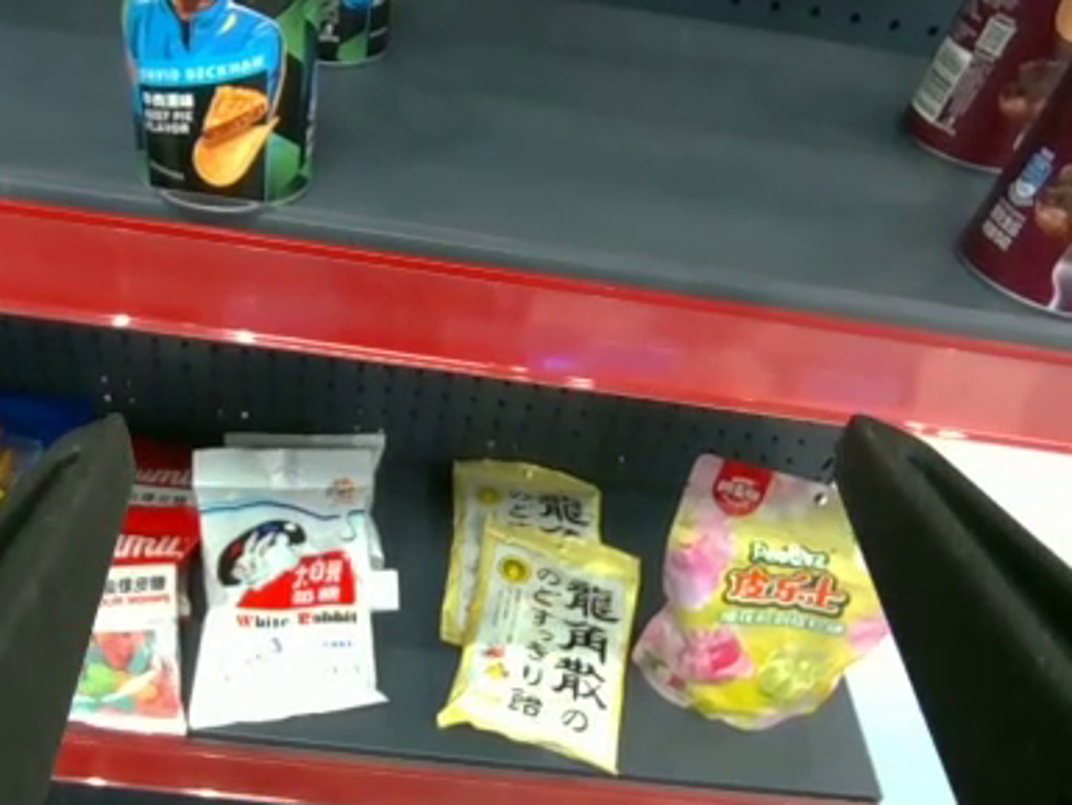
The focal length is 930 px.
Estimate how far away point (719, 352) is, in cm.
35.7
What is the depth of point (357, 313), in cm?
34.5
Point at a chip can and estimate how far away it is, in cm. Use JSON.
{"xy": [218, 32], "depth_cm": 29.2}
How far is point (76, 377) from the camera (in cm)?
78.7
